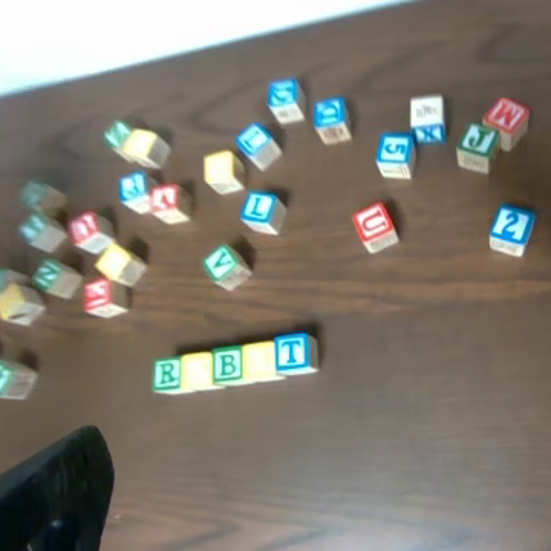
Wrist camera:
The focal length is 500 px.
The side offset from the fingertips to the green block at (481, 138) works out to 11.8 centimetres to the right.
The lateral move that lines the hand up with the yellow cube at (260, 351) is 7.6 centimetres to the left.
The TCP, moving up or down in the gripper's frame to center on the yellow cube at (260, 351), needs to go 17.1 centimetres down.
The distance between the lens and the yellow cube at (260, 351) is 43.4 centimetres.
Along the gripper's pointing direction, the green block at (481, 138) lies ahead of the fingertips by 37.9 centimetres.
